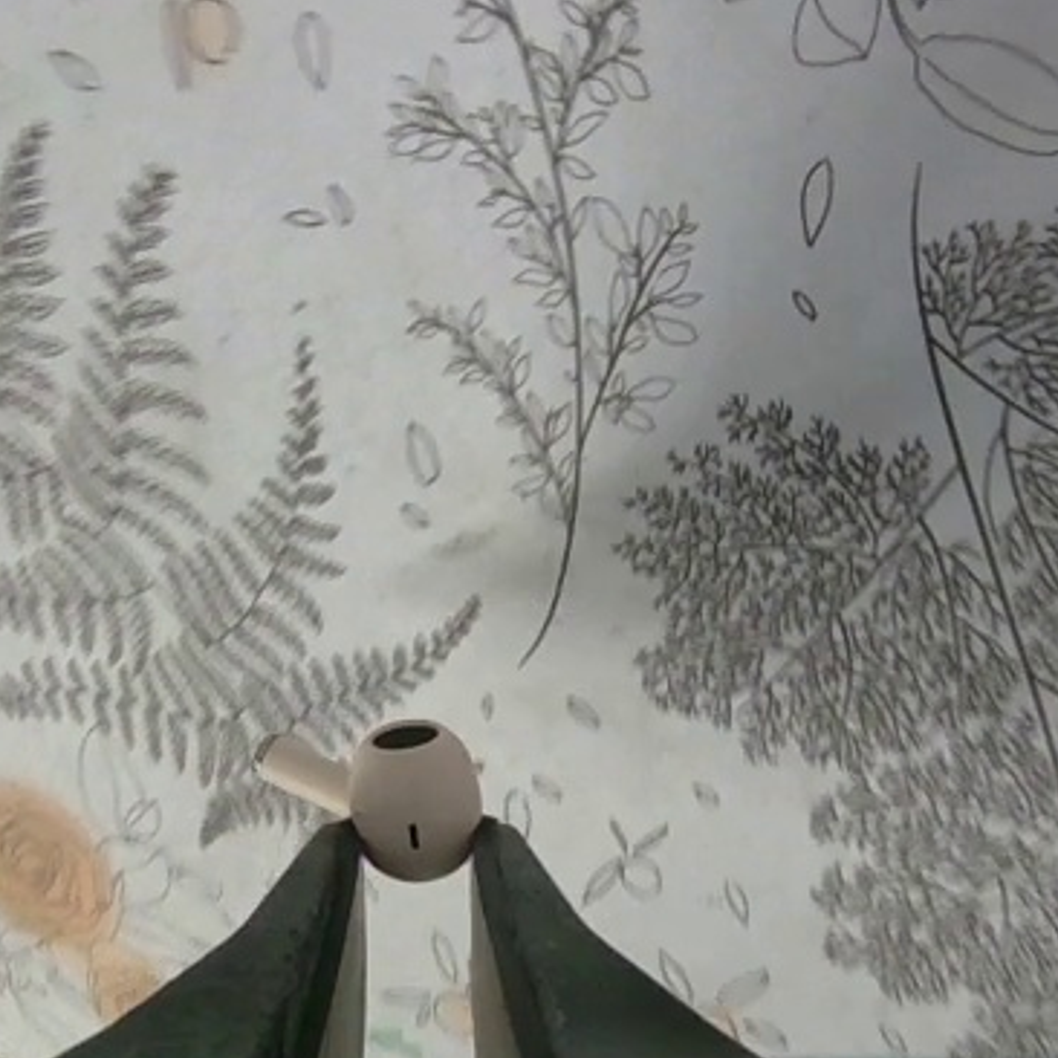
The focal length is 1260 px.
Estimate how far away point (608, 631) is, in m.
0.174
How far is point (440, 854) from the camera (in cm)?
14.0
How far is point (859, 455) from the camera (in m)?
0.150
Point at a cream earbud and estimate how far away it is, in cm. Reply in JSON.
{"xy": [409, 790], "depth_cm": 13.8}
